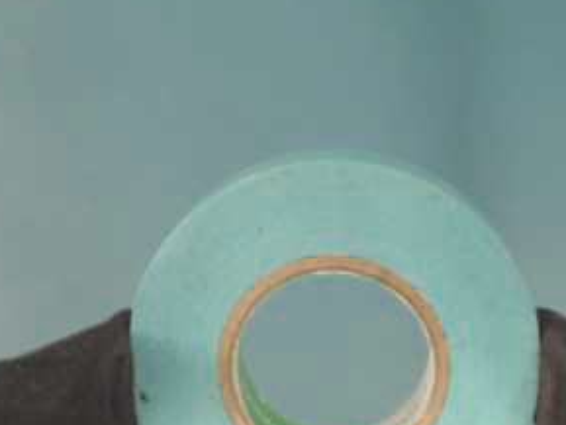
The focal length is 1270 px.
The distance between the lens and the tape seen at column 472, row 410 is 15.6 cm.
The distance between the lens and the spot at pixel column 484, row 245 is 15.4 cm.
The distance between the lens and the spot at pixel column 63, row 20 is 30.3 cm.
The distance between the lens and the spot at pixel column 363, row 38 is 30.2 cm.
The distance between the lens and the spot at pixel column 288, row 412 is 32.8 cm.
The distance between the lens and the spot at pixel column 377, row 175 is 15.4 cm.
